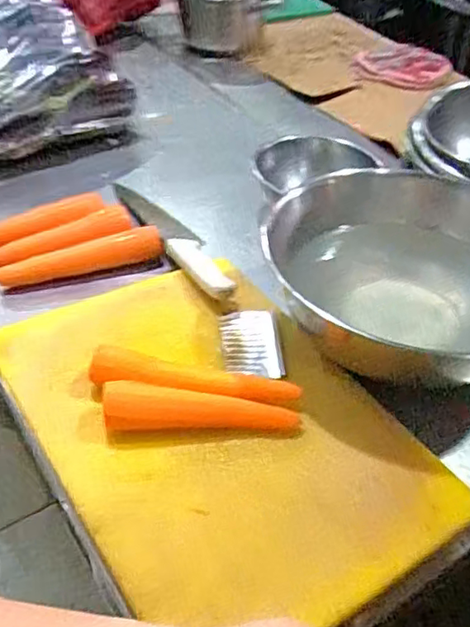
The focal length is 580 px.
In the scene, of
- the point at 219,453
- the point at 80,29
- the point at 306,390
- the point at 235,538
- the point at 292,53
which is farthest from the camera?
the point at 292,53

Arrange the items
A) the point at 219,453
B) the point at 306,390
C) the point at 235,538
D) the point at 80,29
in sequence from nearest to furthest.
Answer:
the point at 235,538 < the point at 219,453 < the point at 306,390 < the point at 80,29

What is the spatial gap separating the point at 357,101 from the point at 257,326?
83.4 cm

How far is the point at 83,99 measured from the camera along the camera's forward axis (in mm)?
997

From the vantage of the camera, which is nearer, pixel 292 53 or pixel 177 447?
pixel 177 447

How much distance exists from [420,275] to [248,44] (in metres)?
1.03

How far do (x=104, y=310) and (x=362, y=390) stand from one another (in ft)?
1.00

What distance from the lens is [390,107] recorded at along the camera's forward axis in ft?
4.43

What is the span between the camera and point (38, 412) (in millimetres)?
577

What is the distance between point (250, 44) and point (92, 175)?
734mm

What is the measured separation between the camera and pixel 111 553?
464mm

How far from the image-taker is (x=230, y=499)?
0.50m

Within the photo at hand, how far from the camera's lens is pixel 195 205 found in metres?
0.95

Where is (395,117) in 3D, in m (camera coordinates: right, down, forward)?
(0.369, -0.444, 1.369)

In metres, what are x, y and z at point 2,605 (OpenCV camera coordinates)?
(-0.119, 0.150, 0.295)

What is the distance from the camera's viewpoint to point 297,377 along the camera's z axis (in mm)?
616

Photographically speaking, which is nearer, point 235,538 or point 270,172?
point 235,538

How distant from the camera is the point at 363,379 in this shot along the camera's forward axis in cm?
60.0

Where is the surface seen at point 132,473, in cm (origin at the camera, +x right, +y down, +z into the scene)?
(-9.2, 14.5, 52.2)

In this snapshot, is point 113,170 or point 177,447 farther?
point 113,170

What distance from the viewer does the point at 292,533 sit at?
478mm

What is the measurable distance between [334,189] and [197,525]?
446 mm

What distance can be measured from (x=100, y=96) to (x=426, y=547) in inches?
33.75
